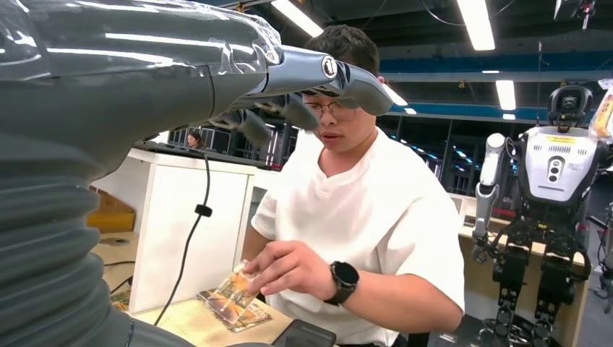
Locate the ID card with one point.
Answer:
(233, 296)

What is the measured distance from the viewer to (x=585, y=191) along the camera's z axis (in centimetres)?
147.9

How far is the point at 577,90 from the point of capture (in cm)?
161.2
